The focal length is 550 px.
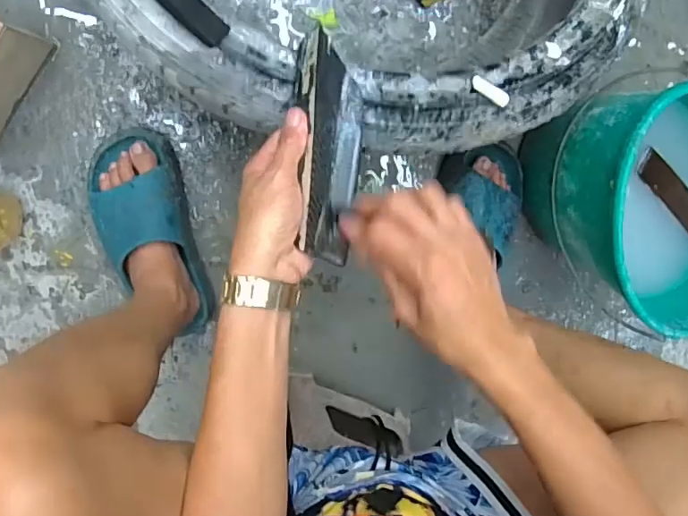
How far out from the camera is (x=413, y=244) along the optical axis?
1.151 ft

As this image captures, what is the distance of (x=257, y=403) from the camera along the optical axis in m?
0.361

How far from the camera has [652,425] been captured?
41.9 cm

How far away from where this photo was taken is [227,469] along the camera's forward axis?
34.4 cm

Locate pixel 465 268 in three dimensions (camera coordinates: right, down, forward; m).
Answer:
(0.080, 0.005, 0.355)

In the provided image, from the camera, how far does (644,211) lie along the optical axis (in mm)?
580

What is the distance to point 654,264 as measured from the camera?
22.95 inches

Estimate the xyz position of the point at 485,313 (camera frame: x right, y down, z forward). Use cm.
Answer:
(9.5, 3.5, 35.8)

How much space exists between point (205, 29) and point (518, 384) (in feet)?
1.124

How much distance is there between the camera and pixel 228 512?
1.092 ft

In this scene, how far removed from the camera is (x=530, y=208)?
0.707m

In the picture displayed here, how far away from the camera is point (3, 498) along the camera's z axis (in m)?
0.214

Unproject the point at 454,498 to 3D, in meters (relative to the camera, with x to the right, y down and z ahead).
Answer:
(0.107, 0.219, 0.470)
